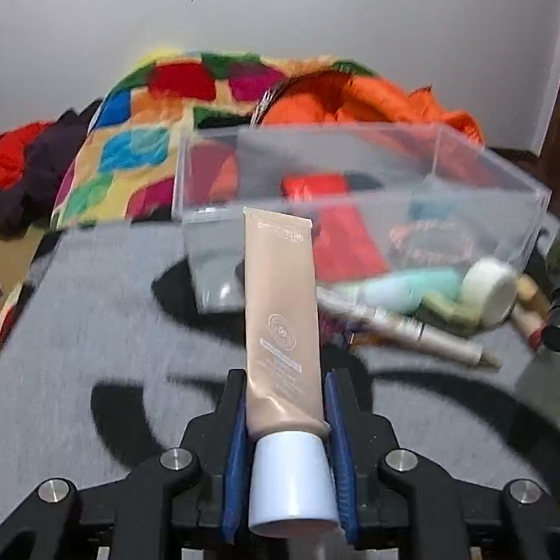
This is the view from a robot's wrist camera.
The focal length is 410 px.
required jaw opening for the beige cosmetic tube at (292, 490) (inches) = 0.8
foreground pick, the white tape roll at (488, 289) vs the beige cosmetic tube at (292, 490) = beige cosmetic tube
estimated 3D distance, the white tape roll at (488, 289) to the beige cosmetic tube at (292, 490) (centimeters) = 19.5
